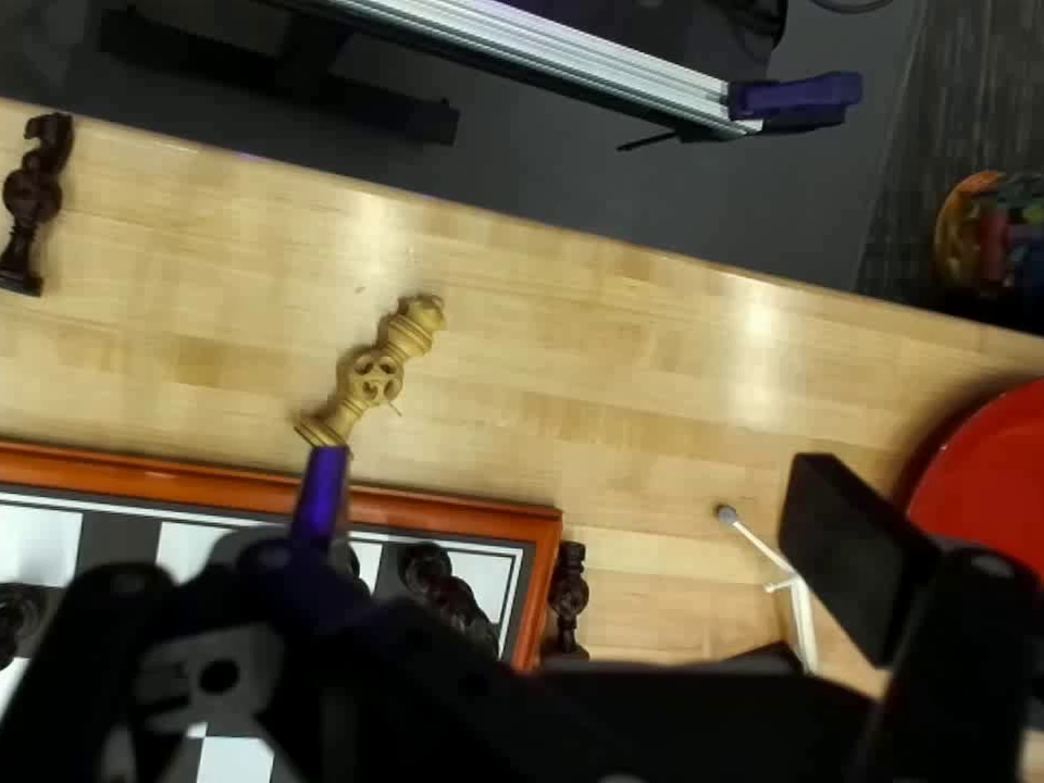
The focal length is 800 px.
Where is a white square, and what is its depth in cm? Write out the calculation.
Location: (34, 547)
Opposite edges: (30, 583), (38, 508)
Size in the image = sqrt((38 - 30)^2 + (583 - 508)^2) = 75 px
True size: about 3.8 cm
Depth = focal length * true size / size in the image = 800 * 3.8 / 75 = 40.5 cm
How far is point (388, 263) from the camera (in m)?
0.435
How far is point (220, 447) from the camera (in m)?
0.428
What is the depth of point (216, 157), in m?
0.406
